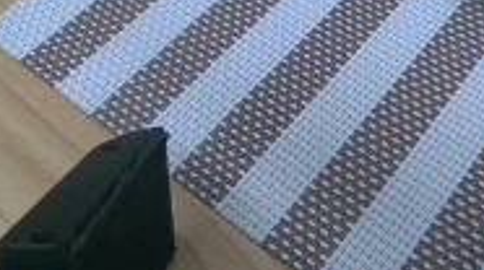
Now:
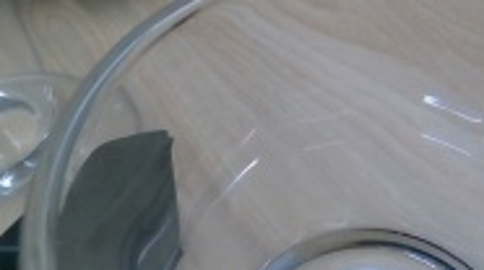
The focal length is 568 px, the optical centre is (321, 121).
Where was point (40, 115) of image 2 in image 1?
out of view
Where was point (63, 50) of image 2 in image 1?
out of view
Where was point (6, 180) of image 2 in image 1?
out of view
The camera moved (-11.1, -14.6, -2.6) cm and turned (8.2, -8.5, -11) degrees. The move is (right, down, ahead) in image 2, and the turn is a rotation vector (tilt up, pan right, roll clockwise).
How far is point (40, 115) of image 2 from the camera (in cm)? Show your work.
In image 1: out of view, so can't triangulate
Estimated depth ≈ 26.4 cm
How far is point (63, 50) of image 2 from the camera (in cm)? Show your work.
In image 1: out of view, so can't triangulate
Estimated depth ≈ 30.0 cm
